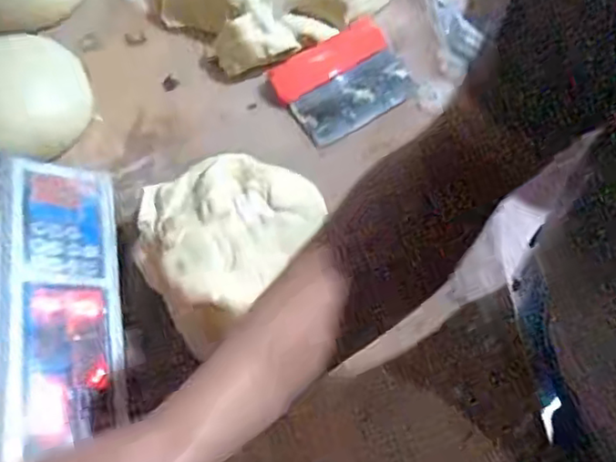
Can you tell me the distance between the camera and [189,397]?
0.309 metres

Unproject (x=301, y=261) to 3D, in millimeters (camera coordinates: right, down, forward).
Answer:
(-4, 17, 357)

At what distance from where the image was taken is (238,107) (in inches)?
28.20

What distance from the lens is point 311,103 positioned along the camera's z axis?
0.712 m

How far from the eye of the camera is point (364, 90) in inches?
28.13

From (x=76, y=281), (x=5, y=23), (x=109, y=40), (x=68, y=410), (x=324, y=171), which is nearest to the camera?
(x=68, y=410)

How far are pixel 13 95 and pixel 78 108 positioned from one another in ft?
0.218

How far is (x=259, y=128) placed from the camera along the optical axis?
715 millimetres

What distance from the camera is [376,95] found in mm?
714

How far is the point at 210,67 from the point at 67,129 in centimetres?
17.6

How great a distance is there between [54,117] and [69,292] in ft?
0.733

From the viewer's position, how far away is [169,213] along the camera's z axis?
60.3cm

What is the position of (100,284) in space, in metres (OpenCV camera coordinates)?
(-0.194, 0.050, 0.606)

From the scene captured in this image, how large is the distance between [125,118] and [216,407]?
50.4 cm

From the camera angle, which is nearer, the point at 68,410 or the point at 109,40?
the point at 68,410

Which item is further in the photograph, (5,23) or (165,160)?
(5,23)

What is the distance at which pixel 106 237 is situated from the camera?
2.068ft

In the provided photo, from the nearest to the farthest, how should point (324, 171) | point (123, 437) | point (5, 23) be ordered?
point (123, 437), point (324, 171), point (5, 23)

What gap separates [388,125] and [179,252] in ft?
0.917

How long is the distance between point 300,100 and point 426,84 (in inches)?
5.57

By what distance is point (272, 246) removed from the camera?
0.597 metres

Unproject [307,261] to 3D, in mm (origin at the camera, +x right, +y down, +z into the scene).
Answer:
(0, 16, 352)

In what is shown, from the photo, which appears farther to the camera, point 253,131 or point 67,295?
point 253,131
